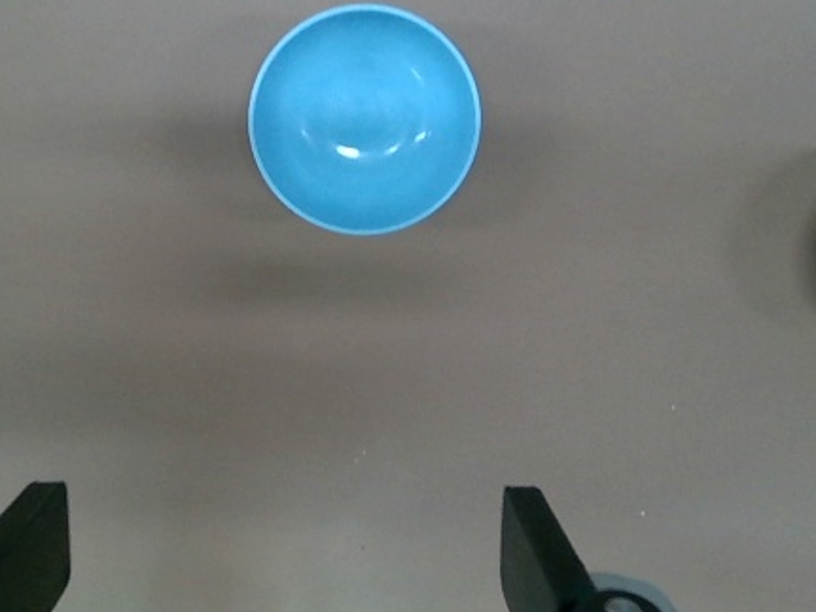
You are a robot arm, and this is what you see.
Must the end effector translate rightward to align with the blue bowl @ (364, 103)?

Yes.

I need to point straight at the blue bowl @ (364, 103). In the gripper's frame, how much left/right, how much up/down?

Move 2.8 cm to the right and 11.1 cm up.

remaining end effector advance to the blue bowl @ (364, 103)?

30.6 cm in the pointing direction.

